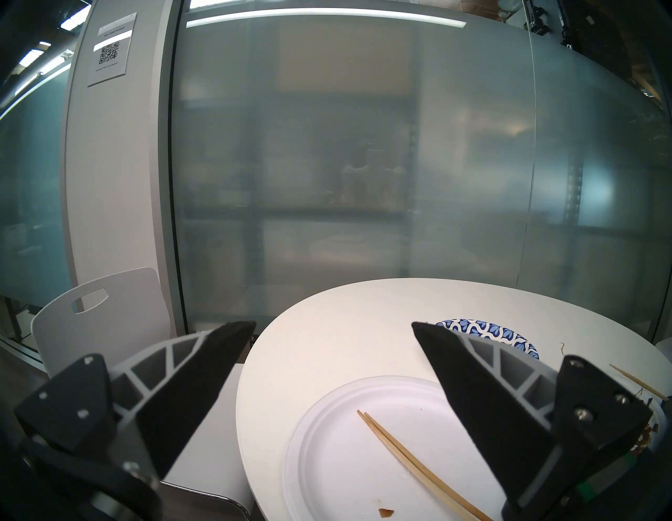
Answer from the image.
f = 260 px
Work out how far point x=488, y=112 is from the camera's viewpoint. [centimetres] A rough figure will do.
82 centimetres
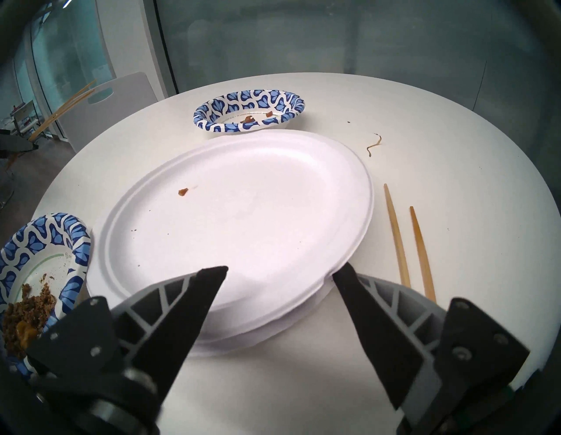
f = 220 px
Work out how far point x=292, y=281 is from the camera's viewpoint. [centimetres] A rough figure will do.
12 centimetres
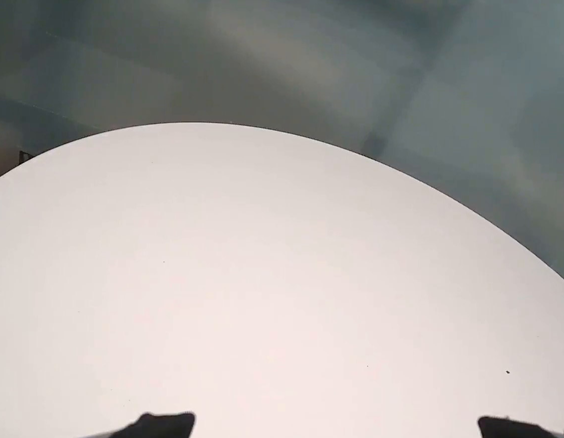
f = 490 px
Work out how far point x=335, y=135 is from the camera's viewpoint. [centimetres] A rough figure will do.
92 centimetres
